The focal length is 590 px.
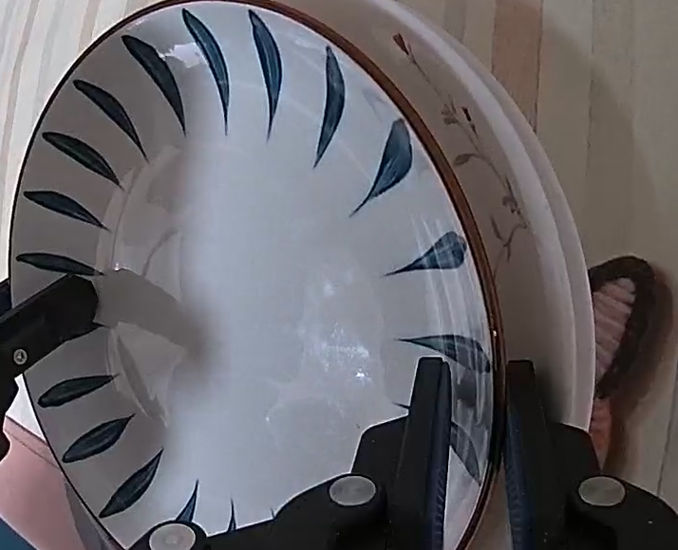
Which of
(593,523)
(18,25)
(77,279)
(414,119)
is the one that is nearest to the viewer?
(593,523)

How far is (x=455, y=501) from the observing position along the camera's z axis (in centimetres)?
13.0

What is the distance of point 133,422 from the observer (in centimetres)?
20.4

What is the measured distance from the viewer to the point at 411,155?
12.8 centimetres

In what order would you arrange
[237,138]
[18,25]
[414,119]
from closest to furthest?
[414,119] → [237,138] → [18,25]

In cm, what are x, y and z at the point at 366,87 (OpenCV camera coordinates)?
(0.5, -4.3, 12.9)

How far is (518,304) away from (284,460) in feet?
0.319

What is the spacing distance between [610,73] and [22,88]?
0.316 meters

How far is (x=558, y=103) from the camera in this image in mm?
142

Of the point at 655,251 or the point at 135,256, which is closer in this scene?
the point at 655,251

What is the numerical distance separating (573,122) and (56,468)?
0.294 metres

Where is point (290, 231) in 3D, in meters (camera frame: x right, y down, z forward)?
(-0.014, -0.012, 0.166)

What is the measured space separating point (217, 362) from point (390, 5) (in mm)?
123

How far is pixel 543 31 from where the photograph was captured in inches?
5.65

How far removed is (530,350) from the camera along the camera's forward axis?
11.3 cm

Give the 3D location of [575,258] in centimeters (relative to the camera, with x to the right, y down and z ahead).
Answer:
(4.9, -0.3, 11.5)

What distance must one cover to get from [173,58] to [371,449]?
122mm

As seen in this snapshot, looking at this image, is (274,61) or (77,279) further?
(77,279)

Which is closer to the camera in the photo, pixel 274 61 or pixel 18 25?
pixel 274 61

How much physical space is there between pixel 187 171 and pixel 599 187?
4.89 inches

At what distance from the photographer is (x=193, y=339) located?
196mm

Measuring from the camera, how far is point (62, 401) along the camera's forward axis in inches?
7.88

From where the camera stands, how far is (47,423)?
0.652 ft
